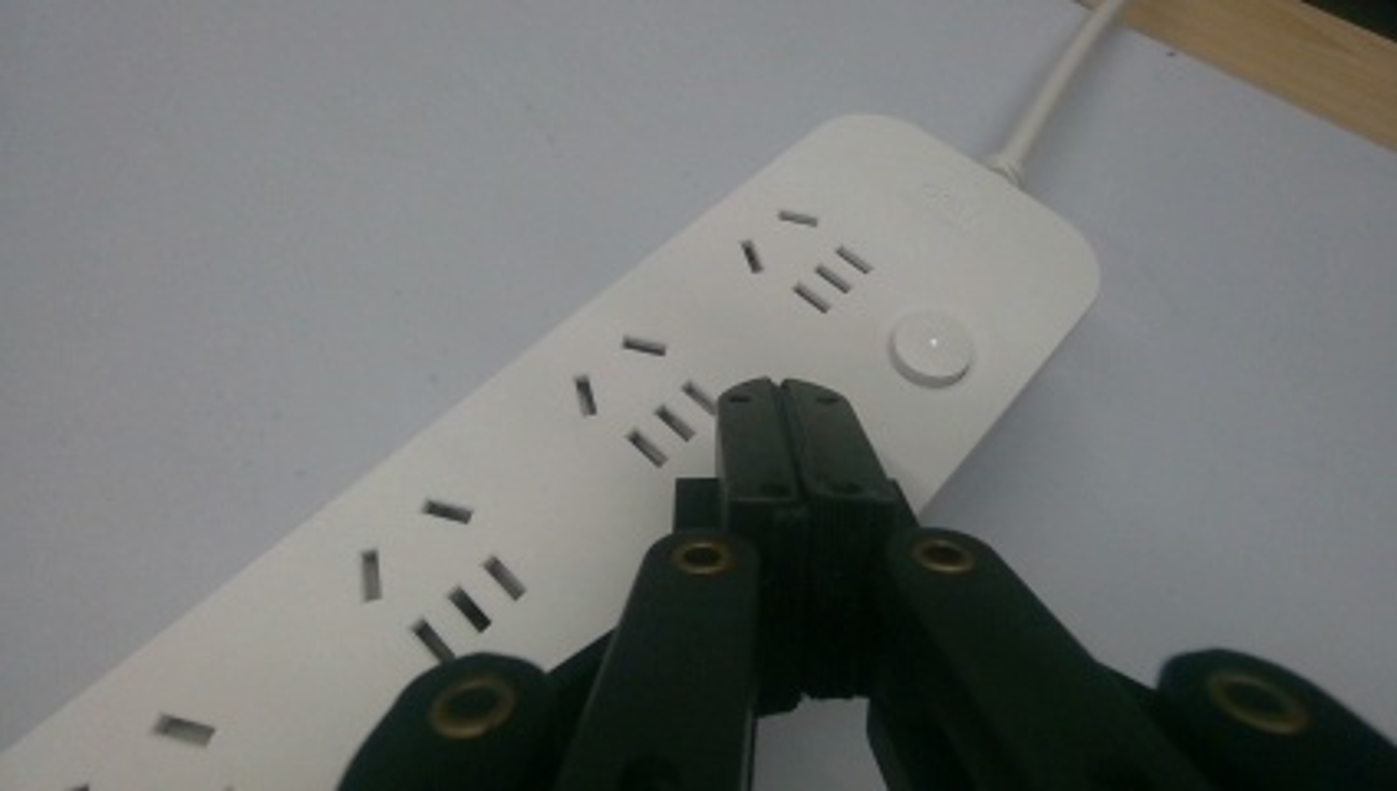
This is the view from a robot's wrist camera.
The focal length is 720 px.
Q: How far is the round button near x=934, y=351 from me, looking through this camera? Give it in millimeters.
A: 125 millimeters.
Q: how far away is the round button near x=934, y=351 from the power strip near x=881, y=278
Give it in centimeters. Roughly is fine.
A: 2 centimeters.
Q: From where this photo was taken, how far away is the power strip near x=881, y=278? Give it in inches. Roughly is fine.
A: 5 inches.
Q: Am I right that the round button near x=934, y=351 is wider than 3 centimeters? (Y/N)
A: N.
